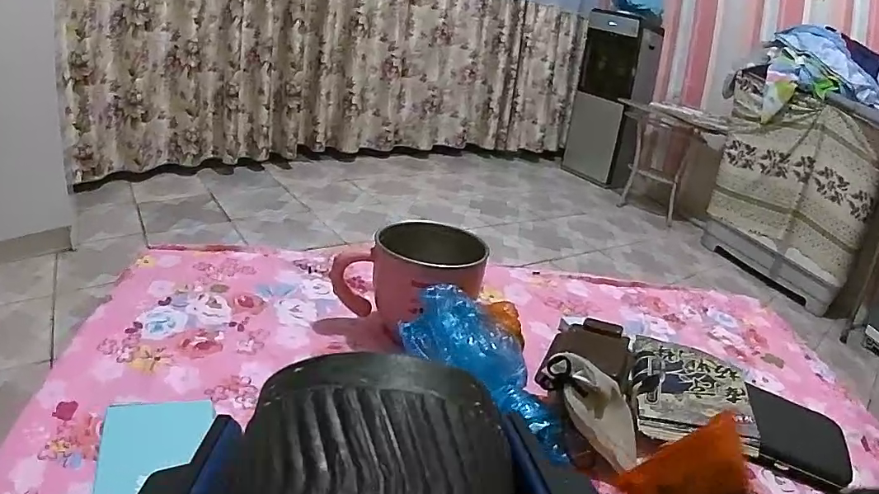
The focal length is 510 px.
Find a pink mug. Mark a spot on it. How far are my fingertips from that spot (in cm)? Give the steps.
Where the fingertips would meet: at (365, 430), depth: about 13.1 cm
Pink mug: at (409, 269), depth: about 31.8 cm
Ahead = object depth - fingertip depth = 31.8 - 13.1 = 18.7 cm
Right of the fingertips: about 2.7 cm
Down from the fingertips: about -5.2 cm
Straight-line distance = sqrt(ahead^2 + right^2 + down^2) = sqrt(18.7^2 + 2.7^2 + (-5.2)^2) = 19.6 cm
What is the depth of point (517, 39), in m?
2.490
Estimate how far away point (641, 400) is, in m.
0.291
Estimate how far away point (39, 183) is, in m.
1.294
